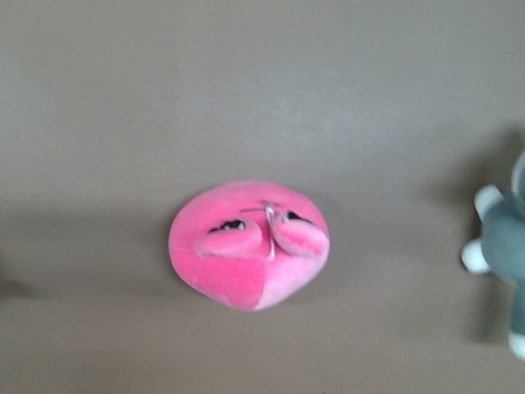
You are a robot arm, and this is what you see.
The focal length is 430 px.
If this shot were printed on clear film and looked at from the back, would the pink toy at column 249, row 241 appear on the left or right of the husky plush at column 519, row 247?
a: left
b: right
b
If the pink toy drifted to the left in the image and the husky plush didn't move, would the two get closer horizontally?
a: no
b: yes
a
